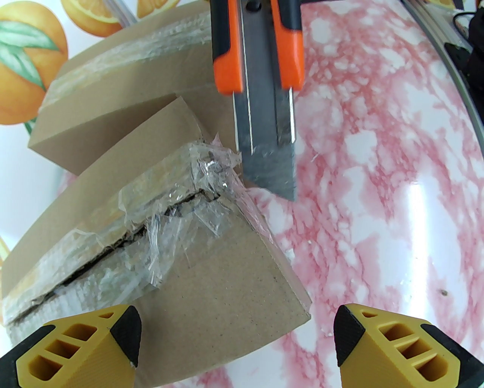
Input: Distance from the end of the fingers to the brown cardboard box at 76,128, please. [millimeters] Answer in JSON.
Output: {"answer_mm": 175}
Input: Distance from the end of the fingers to the orange-and-black knife, please. [millimeters] Answer in JSON.
Output: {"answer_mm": 97}
